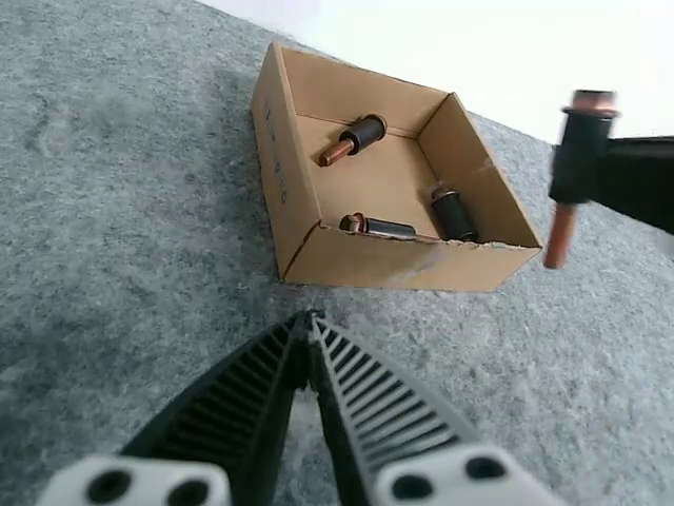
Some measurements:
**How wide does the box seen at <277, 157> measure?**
0.158 m.

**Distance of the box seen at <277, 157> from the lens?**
0.266 m.

